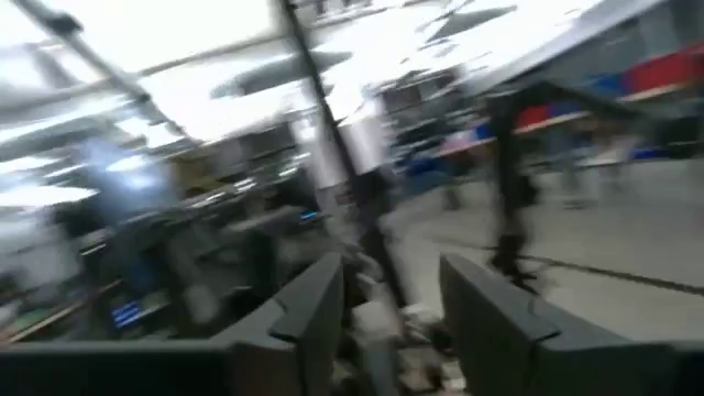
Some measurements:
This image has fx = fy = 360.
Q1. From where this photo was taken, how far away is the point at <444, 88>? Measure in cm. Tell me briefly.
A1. The distance from the camera to the point at <444, 88> is 392.7 cm.

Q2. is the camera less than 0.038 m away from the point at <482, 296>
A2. no

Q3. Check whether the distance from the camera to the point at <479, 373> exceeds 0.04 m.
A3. yes

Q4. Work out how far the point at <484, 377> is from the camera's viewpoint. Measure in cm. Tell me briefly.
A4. The camera sees the point at <484, 377> at a depth of 7.6 cm.

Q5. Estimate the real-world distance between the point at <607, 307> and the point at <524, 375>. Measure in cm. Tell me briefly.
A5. The distance separating the point at <607, 307> and the point at <524, 375> is roughly 229.5 cm.

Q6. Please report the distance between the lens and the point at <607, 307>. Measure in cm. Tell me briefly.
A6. The point at <607, 307> lies at roughly 187.0 cm from the camera.

